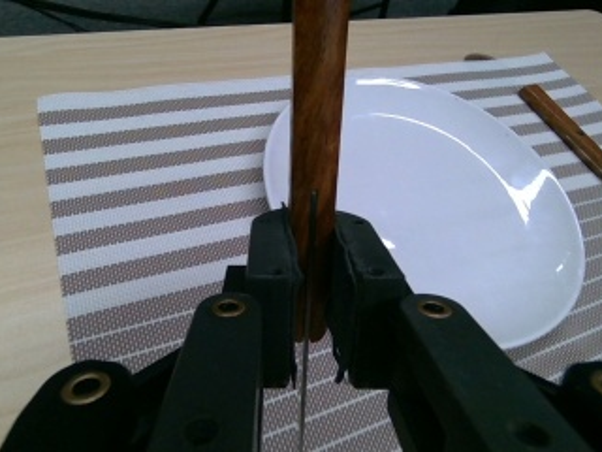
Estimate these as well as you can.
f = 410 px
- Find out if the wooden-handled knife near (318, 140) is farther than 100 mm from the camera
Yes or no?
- No
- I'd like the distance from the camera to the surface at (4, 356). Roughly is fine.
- 17 cm
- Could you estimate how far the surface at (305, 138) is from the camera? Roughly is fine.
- 9 cm
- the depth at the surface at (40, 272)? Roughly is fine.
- 19 cm
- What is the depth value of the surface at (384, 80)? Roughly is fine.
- 30 cm
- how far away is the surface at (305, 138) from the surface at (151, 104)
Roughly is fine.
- 21 cm
